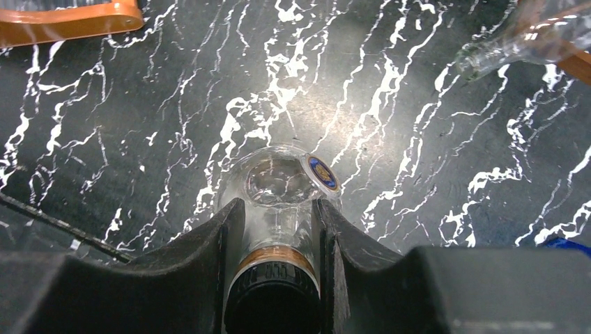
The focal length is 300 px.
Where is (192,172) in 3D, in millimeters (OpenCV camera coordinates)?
(-114, 3, 332)

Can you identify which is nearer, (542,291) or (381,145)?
(542,291)

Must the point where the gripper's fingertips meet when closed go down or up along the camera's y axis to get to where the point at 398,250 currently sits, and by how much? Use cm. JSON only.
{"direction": "down", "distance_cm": 7.6}

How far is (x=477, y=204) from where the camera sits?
35.1 centimetres

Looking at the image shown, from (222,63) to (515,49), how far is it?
0.897 feet

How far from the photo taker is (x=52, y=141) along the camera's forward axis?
321 mm

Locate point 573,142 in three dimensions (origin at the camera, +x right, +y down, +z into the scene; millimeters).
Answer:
(323, -32, 347)

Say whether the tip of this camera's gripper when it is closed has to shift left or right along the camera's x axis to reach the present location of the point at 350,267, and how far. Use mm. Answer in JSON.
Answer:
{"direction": "right", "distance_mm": 19}

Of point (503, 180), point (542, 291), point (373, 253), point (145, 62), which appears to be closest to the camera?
point (542, 291)

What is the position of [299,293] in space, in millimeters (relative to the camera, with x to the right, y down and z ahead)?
(1, 40, 97)

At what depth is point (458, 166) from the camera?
344 millimetres

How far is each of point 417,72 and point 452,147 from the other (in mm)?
94

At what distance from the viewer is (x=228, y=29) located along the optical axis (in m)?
0.316

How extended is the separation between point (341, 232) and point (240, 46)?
0.278m

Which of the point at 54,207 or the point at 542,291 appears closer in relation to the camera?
the point at 542,291

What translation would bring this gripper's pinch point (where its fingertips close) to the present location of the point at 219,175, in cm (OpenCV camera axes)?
(-7.6, -1.1, 18.4)

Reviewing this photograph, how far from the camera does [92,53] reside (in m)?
0.313

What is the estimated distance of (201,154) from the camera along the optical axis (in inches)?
12.98

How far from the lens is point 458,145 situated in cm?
34.1

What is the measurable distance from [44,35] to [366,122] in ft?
1.109

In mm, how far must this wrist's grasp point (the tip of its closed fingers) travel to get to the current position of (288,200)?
17

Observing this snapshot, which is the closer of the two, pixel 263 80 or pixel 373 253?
pixel 373 253

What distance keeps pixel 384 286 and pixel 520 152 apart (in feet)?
1.279

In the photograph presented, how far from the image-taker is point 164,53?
0.316m

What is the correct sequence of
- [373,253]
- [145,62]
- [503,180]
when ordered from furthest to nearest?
[503,180]
[145,62]
[373,253]

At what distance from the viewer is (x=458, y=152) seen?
34.2 centimetres

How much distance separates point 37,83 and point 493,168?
50.8 cm
